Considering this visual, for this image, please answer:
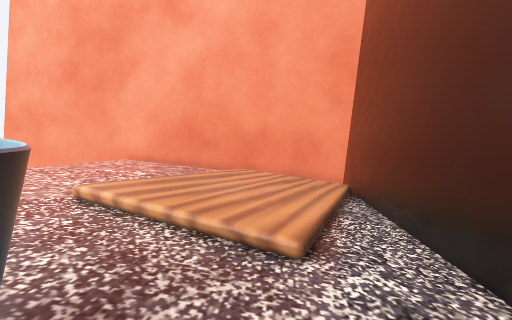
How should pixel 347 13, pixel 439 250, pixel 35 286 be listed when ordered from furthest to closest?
pixel 347 13 > pixel 439 250 > pixel 35 286

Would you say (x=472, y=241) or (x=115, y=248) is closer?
(x=115, y=248)

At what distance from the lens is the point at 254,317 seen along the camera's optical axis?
0.539ft

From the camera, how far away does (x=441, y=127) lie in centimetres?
33.2

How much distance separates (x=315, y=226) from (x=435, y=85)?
9.82 inches

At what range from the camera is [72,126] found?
95.9cm

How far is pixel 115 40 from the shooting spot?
3.034ft

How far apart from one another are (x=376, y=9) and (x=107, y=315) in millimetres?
794

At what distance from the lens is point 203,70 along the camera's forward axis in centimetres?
89.8

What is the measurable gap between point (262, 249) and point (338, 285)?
0.08 metres

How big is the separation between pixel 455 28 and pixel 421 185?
0.652ft

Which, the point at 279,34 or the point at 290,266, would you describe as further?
the point at 279,34

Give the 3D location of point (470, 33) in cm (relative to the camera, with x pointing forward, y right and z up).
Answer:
(29.6, 23.7, 14.0)

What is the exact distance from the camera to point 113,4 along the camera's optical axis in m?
0.92

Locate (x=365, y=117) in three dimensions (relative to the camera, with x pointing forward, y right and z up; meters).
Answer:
(0.659, 0.269, 0.105)

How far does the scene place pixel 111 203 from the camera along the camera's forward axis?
0.35 meters

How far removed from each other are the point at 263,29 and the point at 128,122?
1.828ft

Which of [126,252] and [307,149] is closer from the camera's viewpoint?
[126,252]

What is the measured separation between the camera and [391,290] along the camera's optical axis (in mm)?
215

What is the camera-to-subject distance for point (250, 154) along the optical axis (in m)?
0.90

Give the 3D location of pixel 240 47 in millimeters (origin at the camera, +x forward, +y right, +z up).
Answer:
(881, -51, 370)

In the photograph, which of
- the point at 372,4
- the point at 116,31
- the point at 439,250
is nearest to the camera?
the point at 439,250

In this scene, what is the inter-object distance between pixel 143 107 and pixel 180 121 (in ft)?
0.46
